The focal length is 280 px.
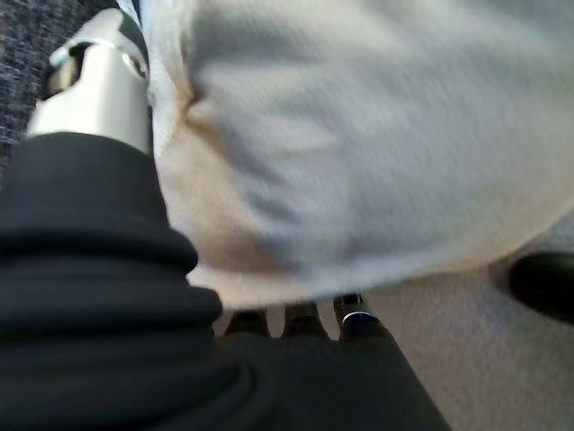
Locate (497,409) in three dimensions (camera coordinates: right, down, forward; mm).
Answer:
(254, 233, 313)

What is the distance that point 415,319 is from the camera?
1.203ft

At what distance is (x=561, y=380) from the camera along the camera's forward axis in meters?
0.281

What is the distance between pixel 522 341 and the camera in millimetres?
303

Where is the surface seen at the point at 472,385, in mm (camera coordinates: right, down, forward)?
(236, 216, 328)

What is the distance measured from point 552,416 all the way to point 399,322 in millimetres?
158

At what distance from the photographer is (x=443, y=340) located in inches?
13.67

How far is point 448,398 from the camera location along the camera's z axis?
34.2cm

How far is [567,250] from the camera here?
0.282 metres

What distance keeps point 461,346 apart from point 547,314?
9.5 cm

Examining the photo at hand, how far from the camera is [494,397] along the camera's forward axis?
31.5cm

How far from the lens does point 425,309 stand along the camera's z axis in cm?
36.0

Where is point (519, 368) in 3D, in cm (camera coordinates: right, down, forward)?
(27.0, 18.2, 30.3)

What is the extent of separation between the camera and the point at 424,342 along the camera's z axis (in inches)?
14.15
